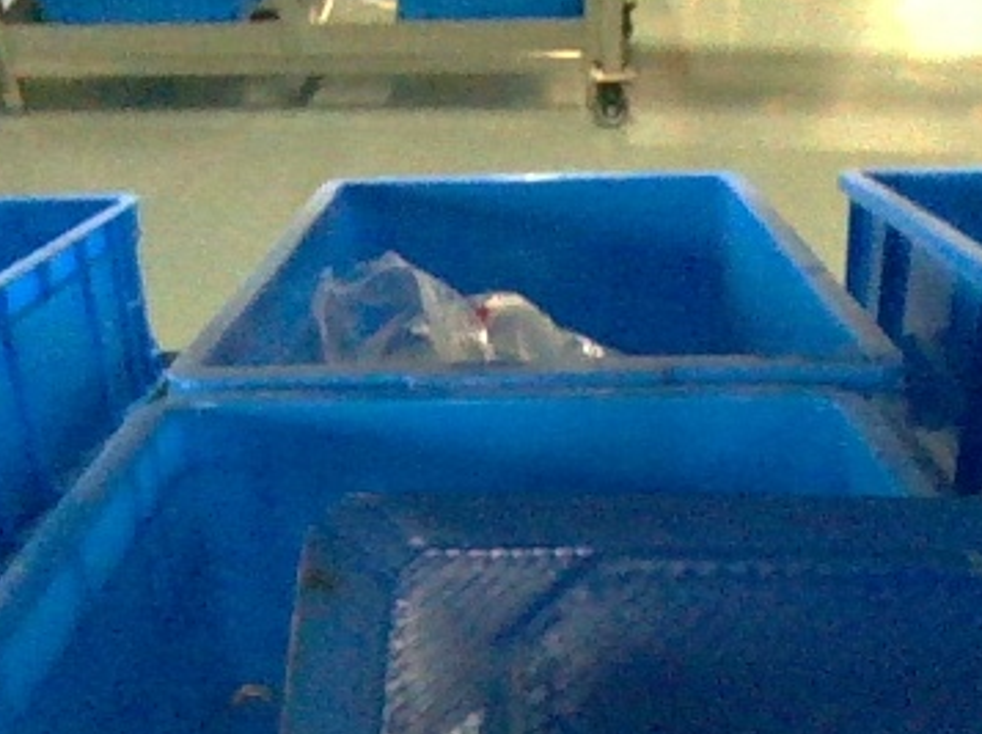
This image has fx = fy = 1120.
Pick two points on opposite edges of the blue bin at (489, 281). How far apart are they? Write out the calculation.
Physical size ≈ 34.5 cm
Edge pixels: (248, 281), (834, 281)
Size in the image = 834 - 248 = 586 px
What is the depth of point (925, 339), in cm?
76.8
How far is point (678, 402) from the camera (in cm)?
50.3
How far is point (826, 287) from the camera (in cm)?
62.7
